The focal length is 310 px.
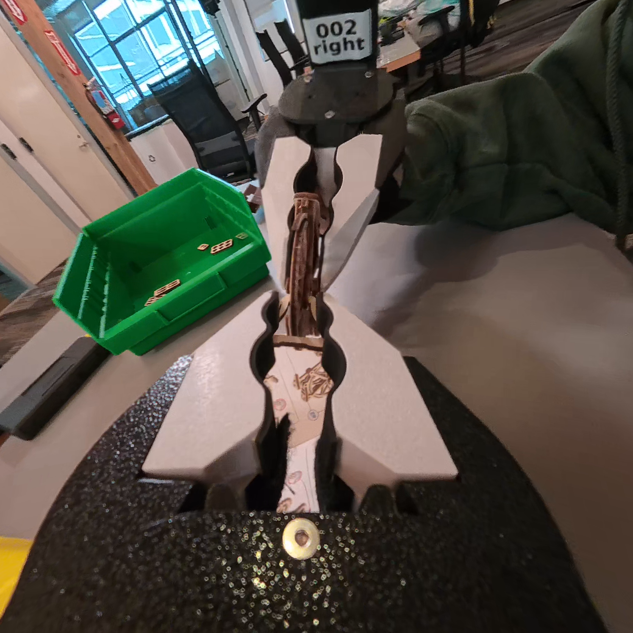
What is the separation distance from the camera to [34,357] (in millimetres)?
435

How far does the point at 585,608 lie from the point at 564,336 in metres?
0.200

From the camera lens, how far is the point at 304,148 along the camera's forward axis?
18.7 cm

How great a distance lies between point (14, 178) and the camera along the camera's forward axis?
324.0 centimetres

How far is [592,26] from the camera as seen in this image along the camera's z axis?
236 mm

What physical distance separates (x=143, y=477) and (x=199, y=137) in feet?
8.123

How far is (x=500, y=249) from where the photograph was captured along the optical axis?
284 millimetres

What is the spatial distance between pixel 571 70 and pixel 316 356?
286mm

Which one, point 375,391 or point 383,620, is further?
point 375,391

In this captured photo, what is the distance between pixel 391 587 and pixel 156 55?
674.0cm

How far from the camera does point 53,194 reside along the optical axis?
3.543 metres

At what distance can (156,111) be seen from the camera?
4634 millimetres

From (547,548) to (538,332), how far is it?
0.195 m

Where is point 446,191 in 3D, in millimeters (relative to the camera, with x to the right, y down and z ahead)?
(106, -103, 263)

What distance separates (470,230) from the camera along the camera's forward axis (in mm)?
317

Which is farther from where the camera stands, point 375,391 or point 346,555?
point 375,391

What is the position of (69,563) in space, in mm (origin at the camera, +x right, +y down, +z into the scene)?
(-41, 40, 46)

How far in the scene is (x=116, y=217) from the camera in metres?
0.490

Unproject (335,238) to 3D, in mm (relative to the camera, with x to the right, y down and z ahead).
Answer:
(9, -40, 160)

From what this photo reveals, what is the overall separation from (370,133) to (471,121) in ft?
0.408
